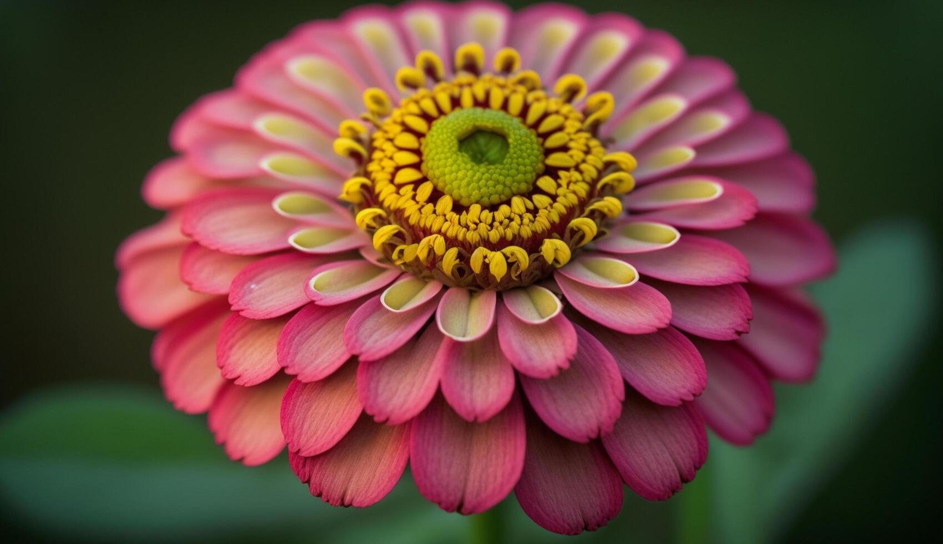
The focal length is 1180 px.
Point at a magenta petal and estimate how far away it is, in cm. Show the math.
Pixel: (656, 363)
Edge pixels: (588, 329), (705, 386)
Span in the image = sqrt((705 - 588)^2 + (386 - 329)^2) = 130 px
True span ≈ 1.2 cm
Distance = focal length * true span / span in the image = 1180 * 1.2 / 130 = 10.9 cm
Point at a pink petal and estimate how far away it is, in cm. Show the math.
Pixel: (709, 211)
Edge pixels: (633, 218), (755, 203)
Span in the image = sqrt((755 - 633)^2 + (218 - 203)^2) = 123 px
True span ≈ 1.3 cm
Distance = focal length * true span / span in the image = 1180 * 1.3 / 123 = 12.5 cm
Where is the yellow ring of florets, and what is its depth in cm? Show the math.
Pixel: (465, 218)
Edge pixels: (334, 148), (632, 179)
Span in the image = sqrt((632 - 334)^2 + (179 - 148)^2) = 300 px
True span ≈ 3.1 cm
Distance = focal length * true span / span in the image = 1180 * 3.1 / 300 = 12.2 cm
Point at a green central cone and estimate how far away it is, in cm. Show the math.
Pixel: (481, 156)
Edge pixels: (423, 151), (542, 161)
Span in the image = sqrt((542 - 423)^2 + (161 - 151)^2) = 119 px
True span ≈ 1.2 cm
Distance = focal length * true span / span in the image = 1180 * 1.2 / 119 = 11.9 cm
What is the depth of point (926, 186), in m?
0.209
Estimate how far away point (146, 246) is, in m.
0.128
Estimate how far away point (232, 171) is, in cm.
12.8
